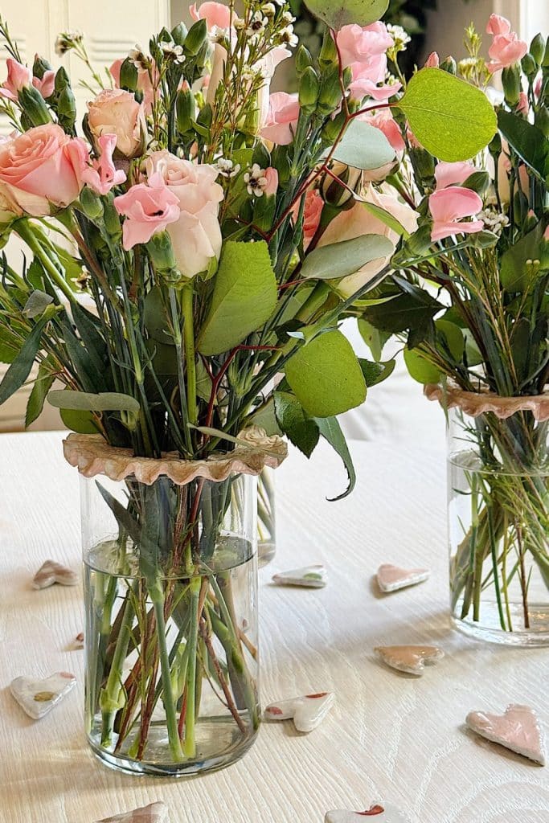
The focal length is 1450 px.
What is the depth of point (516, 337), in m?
0.861
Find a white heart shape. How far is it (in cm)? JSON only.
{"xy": [302, 710], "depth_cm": 81.6}
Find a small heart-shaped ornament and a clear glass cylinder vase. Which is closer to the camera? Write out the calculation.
Small heart-shaped ornament: at (409, 657), depth ≈ 87.7 cm
Clear glass cylinder vase: at (170, 623), depth ≈ 74.1 cm
Depths: 74.1 < 87.7
Closer: clear glass cylinder vase
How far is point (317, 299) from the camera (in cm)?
74.1
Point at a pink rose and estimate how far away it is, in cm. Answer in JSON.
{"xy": [193, 210], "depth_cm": 64.4}
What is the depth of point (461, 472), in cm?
90.9
